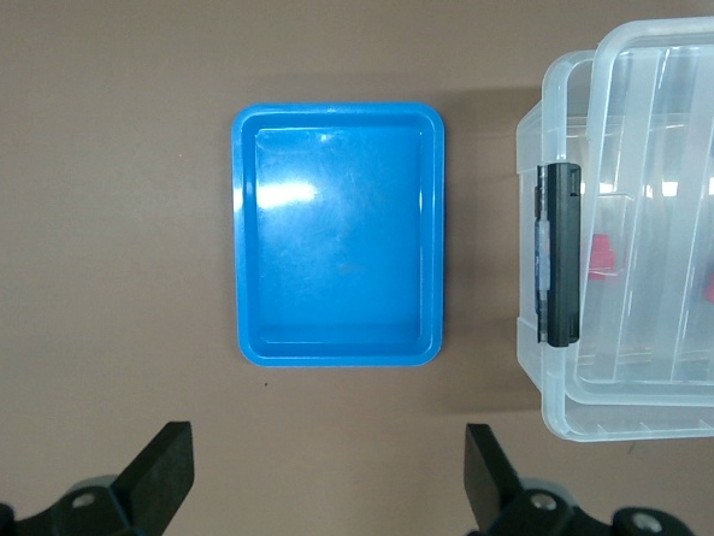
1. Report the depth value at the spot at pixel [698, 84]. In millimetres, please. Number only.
516
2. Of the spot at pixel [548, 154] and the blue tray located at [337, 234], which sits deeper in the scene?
blue tray located at [337, 234]
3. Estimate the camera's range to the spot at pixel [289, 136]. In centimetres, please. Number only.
60
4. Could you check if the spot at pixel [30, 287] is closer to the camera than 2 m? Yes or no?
yes
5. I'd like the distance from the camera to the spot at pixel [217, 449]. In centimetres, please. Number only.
65
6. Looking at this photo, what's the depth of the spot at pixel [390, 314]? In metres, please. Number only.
0.63
